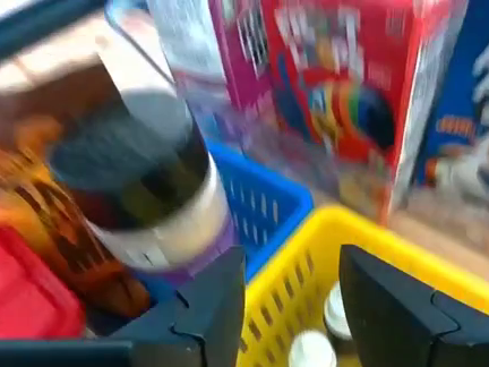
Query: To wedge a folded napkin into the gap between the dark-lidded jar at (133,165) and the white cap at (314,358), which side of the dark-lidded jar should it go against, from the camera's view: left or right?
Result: Right
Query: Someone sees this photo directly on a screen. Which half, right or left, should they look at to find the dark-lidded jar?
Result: Left
